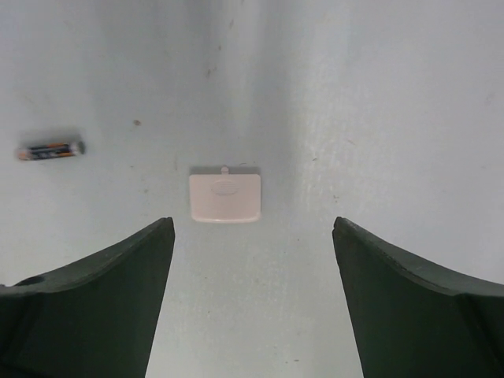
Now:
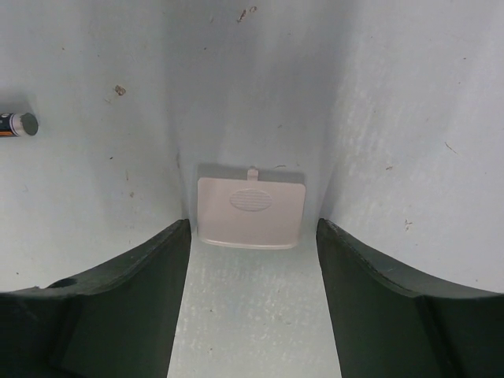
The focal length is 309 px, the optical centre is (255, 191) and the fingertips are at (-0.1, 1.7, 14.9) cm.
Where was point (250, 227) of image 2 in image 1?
[226, 207]
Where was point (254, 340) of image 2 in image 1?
[240, 301]
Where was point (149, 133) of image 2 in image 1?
[156, 148]
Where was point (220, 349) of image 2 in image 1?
[215, 311]
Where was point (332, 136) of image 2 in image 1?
[274, 141]
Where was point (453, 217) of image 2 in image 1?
[366, 191]
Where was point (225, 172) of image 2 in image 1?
[207, 170]
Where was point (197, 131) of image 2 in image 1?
[187, 145]
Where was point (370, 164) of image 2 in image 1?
[301, 157]
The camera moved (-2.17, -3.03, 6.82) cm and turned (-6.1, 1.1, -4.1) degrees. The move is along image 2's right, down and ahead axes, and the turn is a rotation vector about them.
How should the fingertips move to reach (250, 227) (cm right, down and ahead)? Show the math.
Same point in image 1: (226, 207)
Lens distortion: small
Without the rotation = (226, 207) rotated by (6.1, -1.1, 4.1) degrees = (220, 172)
Shift in y = 172 - 227 = -55 px
Pixels from centre = 172 - 191 = -19 px
Depth = (focal length · move down - pixels from centre · move ahead) / shift = (309 · (-3.03) - (-19) · 6.82) / (-55) = (-936.27 - (-129.58)) / (-55) = -806.69 / (-55) = 14.7 cm
Right of the camera = (x - centre x) · depth / focal length = (250 - 255) · 14.7 / 309 = -0.2 cm
Down from the camera = (y - centre y) · depth / focal length = (227 - 191) · 14.7 / 309 = 1.7 cm
Offset = (right, down, depth) - fingertips = (-0.2, 1.7, 14.7) - (-0.1, 1.7, 14.9) = (-0.1, 0.0, -0.2) cm
Between the fingers? yes
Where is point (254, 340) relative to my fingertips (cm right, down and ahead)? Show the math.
Same point in image 1: (240, 301)
Lens distortion: small
Without the rotation = (240, 301) rotated by (6.1, -1.1, 4.1) degrees = (228, 264)
Shift in y = 264 - 340 = -76 px
Pixels from centre = 264 - 191 = 73 px
Depth = (focal length · move down - pixels from centre · move ahead) / shift = (309 · (-3.03) - 73 · 6.82) / (-76) = (-936.27 - 497.86) / (-76) = -1434.13 / (-76) = 18.9 cm
Right of the camera = (x - centre x) · depth / focal length = (254 - 255) · 18.9 / 309 = -0.1 cm
Down from the camera = (y - centre y) · depth / focal length = (340 - 191) · 18.9 / 309 = 9.1 cm
Offset = (right, down, depth) - fingertips = (-0.1, 9.1, 18.9) - (-0.1, 1.7, 14.9) = (0.0, 7.4, 4.0) cm
Between the fingers? no
